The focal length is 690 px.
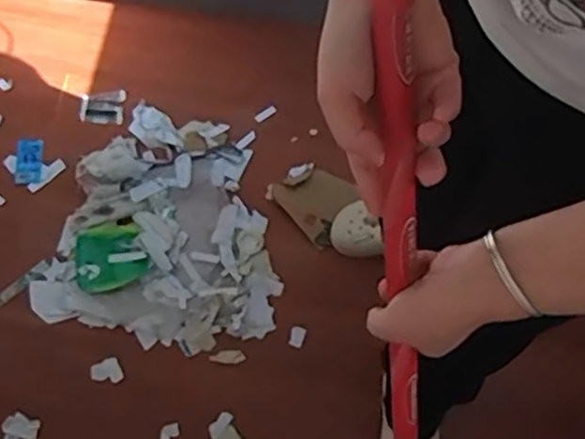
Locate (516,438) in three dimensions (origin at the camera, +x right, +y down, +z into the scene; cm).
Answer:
(37.7, 37.0, 117.9)

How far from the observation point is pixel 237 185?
4.450 feet

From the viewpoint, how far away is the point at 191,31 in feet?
4.852

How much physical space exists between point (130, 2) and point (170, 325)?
71.9cm

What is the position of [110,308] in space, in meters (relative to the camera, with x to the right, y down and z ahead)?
(-0.337, 0.164, 1.268)

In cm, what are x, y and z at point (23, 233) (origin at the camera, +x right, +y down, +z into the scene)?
(-52.0, 2.6, 132.4)

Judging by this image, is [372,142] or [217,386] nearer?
[372,142]

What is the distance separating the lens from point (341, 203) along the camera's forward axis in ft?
4.363

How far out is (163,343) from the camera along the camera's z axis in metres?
1.255

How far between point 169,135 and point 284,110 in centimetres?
24.0

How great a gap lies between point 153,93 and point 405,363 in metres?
1.013

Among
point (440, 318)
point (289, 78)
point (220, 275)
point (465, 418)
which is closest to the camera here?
point (440, 318)

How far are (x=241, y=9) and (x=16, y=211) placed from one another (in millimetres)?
632

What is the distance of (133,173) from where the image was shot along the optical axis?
1316 millimetres

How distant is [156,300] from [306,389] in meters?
0.319

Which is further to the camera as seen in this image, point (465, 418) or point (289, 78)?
point (289, 78)

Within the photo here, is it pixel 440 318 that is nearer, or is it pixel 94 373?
pixel 440 318

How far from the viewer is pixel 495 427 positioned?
3.864 feet

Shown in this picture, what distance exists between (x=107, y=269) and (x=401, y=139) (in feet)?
3.164

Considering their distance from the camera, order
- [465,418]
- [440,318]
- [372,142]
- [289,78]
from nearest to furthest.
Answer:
[372,142], [440,318], [465,418], [289,78]

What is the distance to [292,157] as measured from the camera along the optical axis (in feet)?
4.519

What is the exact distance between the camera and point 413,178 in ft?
1.459

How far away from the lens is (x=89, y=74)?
144.4 cm
